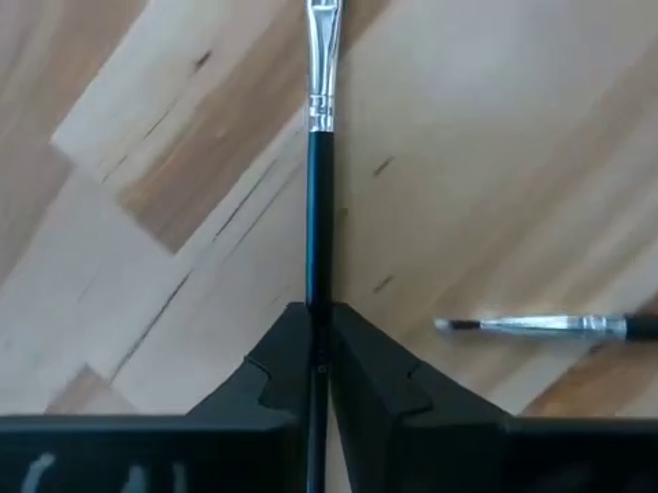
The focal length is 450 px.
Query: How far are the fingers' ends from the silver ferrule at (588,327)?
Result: Roughly 0.056m.
